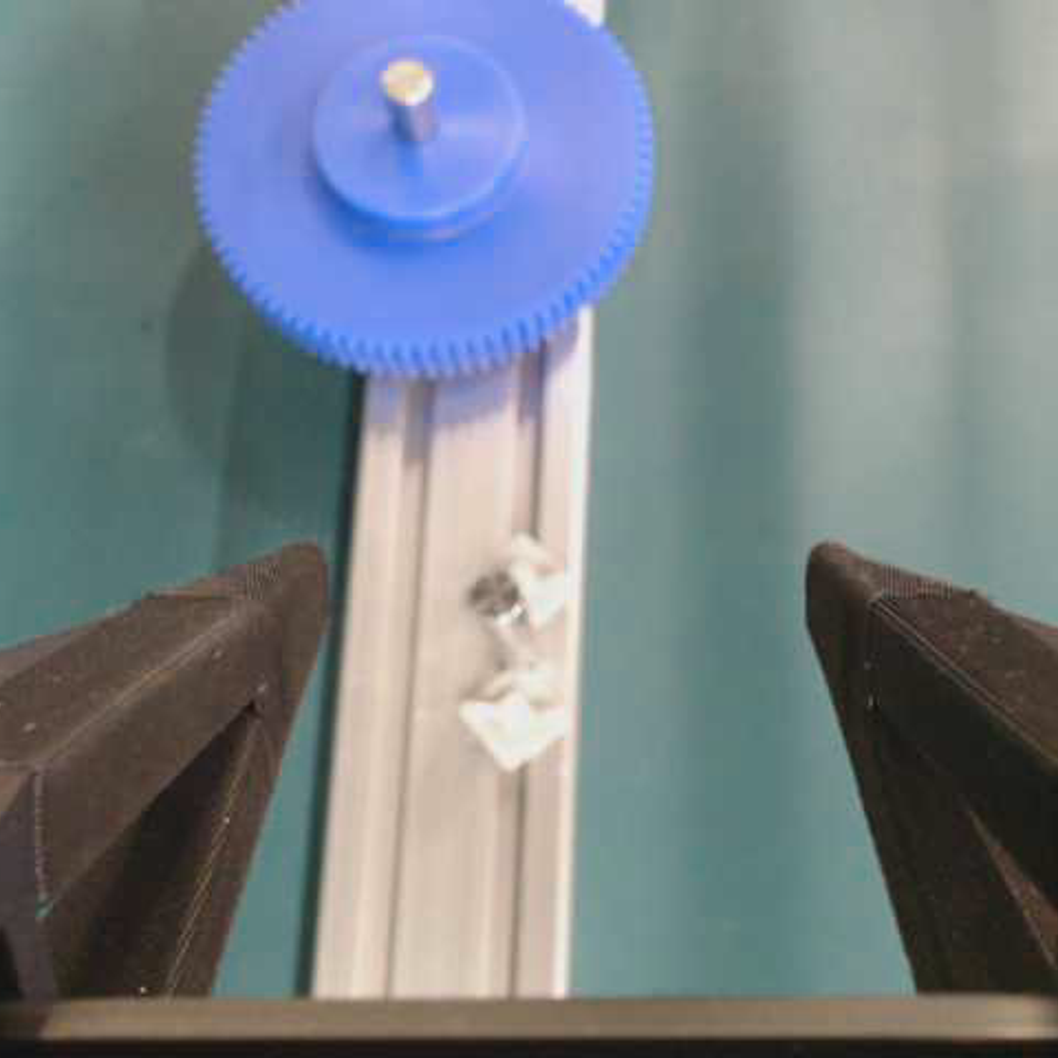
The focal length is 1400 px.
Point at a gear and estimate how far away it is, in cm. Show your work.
Pixel: (406, 241)
Endpoints: (197, 188), (651, 188)
Apparent size = 651 − 197 = 454 px
Actual size ≈ 11.9 cm
Distance = focal length × actual size ÷ apparent size = 1400 × 11.9 ÷ 454 = 36.7 cm
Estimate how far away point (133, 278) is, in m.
0.418
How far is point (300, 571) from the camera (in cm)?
15.4
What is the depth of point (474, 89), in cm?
36.2
